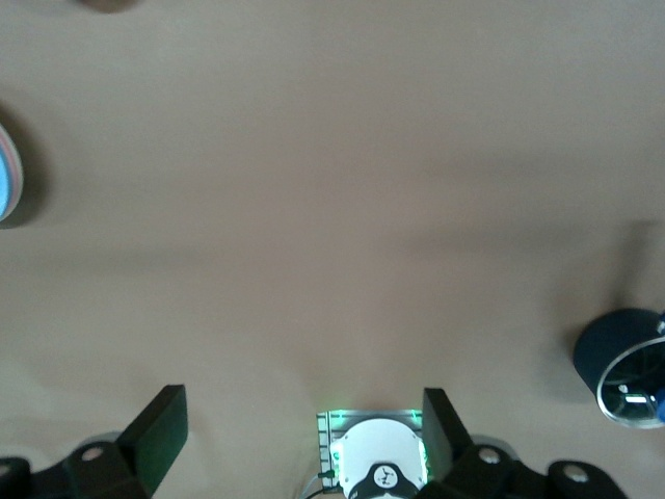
(1) Kindly provide the distance between the surface at (94, 372) and the surface at (286, 309).
Options: 37.4 cm | 3.5 cm | 17.0 cm | 7.7 cm
Solution: 37.4 cm
(2) I need to know if the surface at (286, 309) is closer than 29 cm to the camera.
Options: No | Yes
Solution: No
(3) Along the viewing direction, how far away is the surface at (94, 372)?
Options: 70.5 cm | 42.6 cm | 25.7 cm | 116.7 cm
Solution: 70.5 cm
(4) Say which is more distant from the camera: the surface at (399, 312) or the surface at (184, 90).
Options: the surface at (184, 90) | the surface at (399, 312)
Solution: the surface at (399, 312)
(5) Quick one: depth of the surface at (593, 367)?
Options: 127.5 cm | 60.3 cm | 269.5 cm | 28.6 cm
Solution: 60.3 cm
